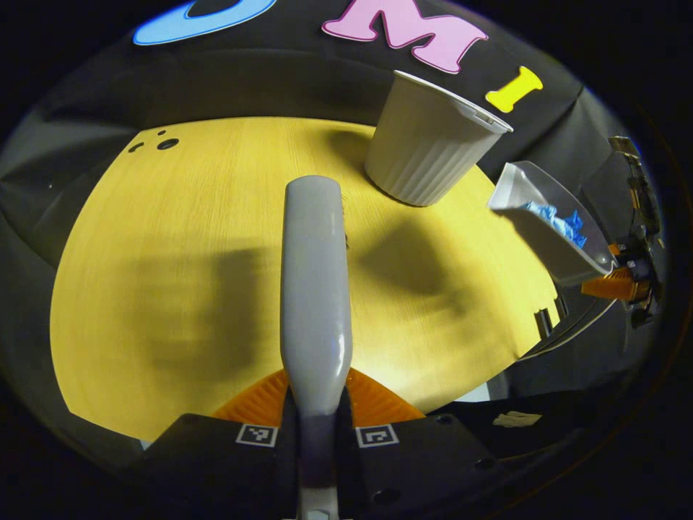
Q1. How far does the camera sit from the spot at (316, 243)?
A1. 118 millimetres

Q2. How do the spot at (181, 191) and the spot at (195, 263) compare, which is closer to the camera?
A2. The spot at (195, 263)

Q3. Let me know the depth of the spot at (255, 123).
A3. 442 millimetres

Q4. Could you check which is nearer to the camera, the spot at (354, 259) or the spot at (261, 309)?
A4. The spot at (261, 309)

